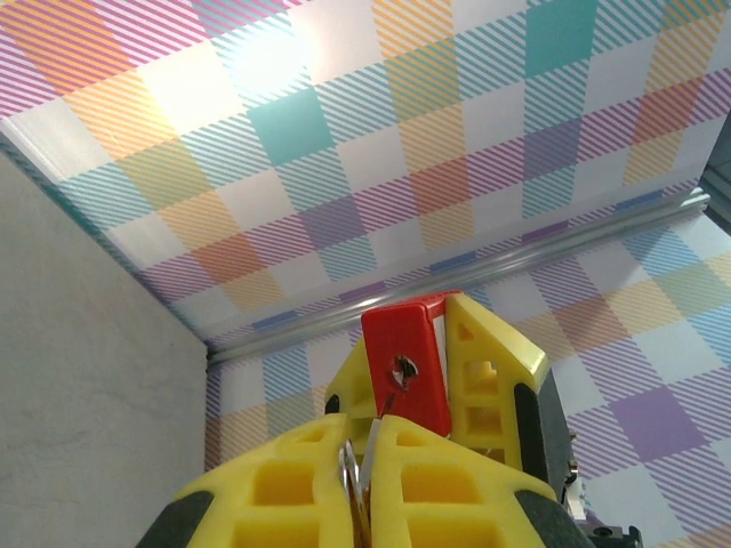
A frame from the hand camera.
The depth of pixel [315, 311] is 855 mm.
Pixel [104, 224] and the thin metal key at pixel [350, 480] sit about 655 mm from each other.
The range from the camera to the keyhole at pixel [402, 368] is 130 mm.
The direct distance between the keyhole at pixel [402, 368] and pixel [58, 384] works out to 463 mm.
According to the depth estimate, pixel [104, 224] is 613 mm from the camera.
